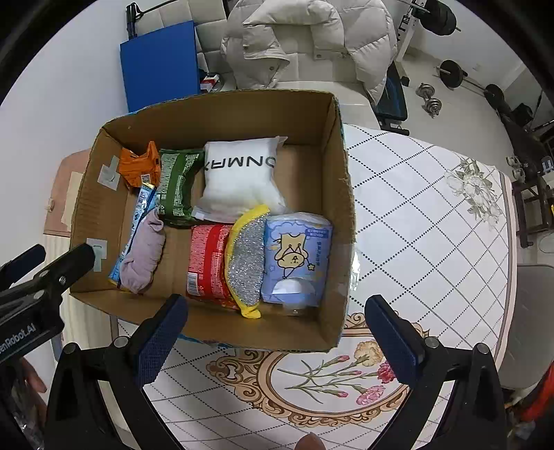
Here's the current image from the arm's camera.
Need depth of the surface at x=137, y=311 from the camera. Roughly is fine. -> 19 cm
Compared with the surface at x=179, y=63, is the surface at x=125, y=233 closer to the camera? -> yes
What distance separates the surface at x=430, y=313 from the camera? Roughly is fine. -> 25 cm
